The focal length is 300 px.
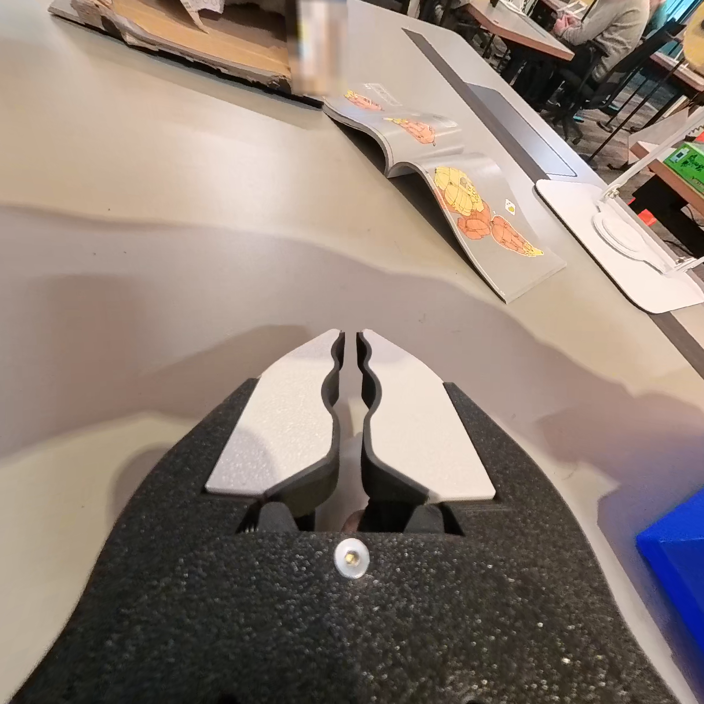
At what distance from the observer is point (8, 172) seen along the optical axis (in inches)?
7.35

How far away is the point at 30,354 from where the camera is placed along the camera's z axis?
14.4 centimetres

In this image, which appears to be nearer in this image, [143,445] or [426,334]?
[143,445]

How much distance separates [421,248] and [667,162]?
1631mm

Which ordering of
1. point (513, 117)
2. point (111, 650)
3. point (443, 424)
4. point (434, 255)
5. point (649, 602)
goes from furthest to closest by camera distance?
point (513, 117) → point (434, 255) → point (649, 602) → point (443, 424) → point (111, 650)

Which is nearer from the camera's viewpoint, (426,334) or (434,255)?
(426,334)

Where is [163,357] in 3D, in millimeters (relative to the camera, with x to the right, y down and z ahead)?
(-102, 3, 161)

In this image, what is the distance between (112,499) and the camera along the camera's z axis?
0.127 meters

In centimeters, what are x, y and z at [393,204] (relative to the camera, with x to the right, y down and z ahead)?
(4.1, -14.6, 29.0)

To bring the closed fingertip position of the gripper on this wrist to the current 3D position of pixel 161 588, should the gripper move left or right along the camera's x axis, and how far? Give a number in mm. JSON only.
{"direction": "left", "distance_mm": 29}

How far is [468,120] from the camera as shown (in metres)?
0.452

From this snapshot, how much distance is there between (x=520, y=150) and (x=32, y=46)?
0.570 meters

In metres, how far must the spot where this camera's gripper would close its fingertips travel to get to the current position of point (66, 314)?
0.152

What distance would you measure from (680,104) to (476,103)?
566.6 centimetres

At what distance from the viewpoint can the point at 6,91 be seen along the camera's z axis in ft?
0.714

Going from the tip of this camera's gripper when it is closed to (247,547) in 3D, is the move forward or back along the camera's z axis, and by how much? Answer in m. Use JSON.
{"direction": "back", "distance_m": 0.094}

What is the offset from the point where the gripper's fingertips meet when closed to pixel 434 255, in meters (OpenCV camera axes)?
(0.076, -0.080, 0.126)

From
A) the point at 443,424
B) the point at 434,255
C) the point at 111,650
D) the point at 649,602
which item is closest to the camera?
the point at 111,650

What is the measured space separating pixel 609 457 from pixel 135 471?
29.8 centimetres

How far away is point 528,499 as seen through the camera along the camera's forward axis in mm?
64

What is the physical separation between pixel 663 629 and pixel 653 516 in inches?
2.50

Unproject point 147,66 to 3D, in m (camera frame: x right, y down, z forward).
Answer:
(-0.196, -0.274, 0.283)

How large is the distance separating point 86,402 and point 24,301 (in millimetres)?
69

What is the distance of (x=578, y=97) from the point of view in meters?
2.944

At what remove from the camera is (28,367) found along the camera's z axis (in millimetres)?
141

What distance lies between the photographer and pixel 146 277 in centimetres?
18.0

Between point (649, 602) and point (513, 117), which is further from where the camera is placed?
point (513, 117)
